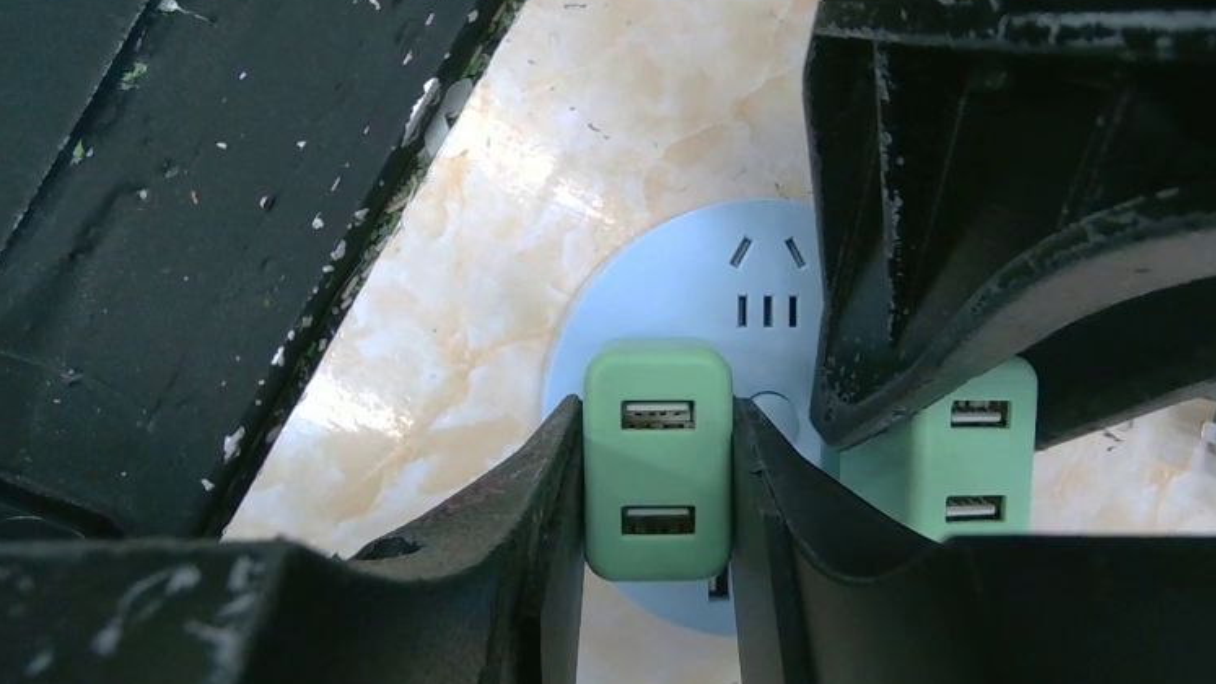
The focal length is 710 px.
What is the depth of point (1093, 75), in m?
0.08
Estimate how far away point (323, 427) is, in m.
0.18
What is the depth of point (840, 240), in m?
0.14
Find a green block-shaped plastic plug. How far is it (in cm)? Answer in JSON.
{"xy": [656, 383], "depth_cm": 11.9}
